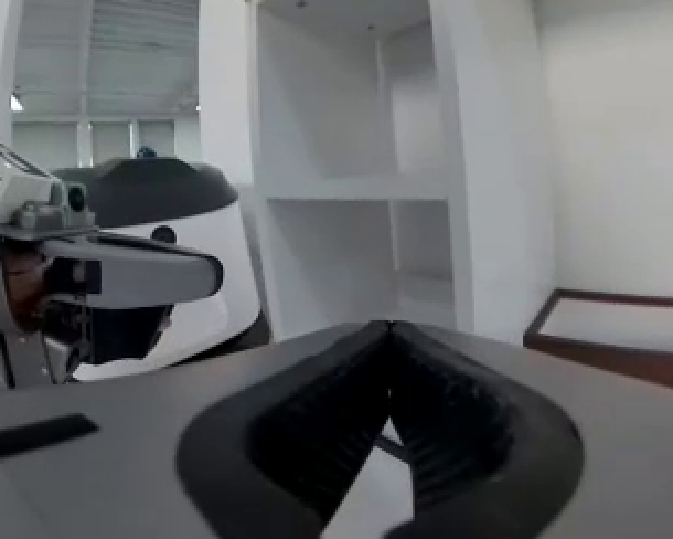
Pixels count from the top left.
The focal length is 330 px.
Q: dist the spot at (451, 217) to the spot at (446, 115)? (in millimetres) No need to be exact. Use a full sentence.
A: The Euclidean distance from the spot at (451, 217) to the spot at (446, 115) measures 68 millimeters.
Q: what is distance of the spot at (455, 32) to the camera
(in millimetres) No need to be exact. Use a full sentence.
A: The scene depth at the spot at (455, 32) is 167 millimeters.
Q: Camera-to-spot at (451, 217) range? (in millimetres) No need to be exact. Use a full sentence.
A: The spot at (451, 217) sits 211 millimeters from the camera.
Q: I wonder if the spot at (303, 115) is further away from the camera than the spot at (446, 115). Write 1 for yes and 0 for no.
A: 1
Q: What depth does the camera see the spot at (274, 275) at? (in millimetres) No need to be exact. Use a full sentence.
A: The camera sees the spot at (274, 275) at a depth of 429 millimeters.
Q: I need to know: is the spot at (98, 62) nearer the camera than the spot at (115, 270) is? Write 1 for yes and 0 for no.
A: 0
